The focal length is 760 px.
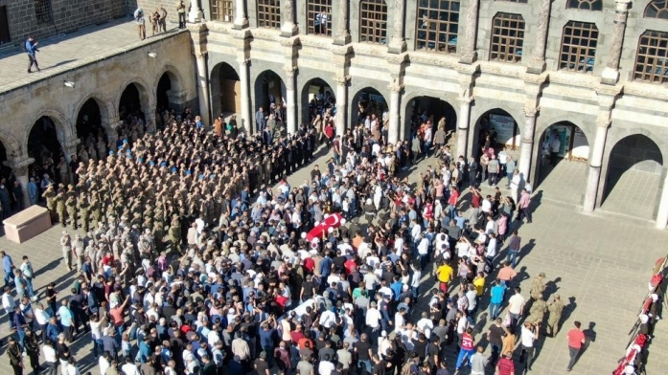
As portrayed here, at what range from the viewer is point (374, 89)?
38.8 meters

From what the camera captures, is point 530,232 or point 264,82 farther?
point 264,82

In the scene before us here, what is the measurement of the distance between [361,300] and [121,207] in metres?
11.2

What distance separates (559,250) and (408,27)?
11.7m

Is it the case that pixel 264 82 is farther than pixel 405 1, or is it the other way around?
pixel 264 82

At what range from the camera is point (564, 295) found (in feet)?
86.0

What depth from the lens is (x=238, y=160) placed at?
110ft

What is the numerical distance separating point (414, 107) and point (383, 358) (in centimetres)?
2048

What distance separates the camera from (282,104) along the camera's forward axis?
41089 millimetres

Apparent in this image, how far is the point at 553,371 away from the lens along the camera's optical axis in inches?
885

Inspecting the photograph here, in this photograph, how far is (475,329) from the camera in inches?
953

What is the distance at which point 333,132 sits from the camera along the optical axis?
124 feet

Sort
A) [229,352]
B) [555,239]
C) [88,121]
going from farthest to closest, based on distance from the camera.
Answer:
[88,121] → [555,239] → [229,352]

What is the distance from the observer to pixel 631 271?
2789 cm

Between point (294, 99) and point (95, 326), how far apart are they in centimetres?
1851

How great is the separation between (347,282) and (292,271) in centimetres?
206

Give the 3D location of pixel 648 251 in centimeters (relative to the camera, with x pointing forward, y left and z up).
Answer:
(2926, -1199, -243)

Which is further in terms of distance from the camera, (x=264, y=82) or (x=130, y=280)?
(x=264, y=82)

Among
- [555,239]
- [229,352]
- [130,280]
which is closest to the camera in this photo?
[229,352]

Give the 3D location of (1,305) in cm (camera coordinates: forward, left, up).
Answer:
(2564, 1120, -399)

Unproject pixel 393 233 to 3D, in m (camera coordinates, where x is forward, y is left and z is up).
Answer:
(26.76, -2.08, -1.63)

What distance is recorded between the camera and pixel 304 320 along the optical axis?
2157 cm

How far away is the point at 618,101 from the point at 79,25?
26537mm
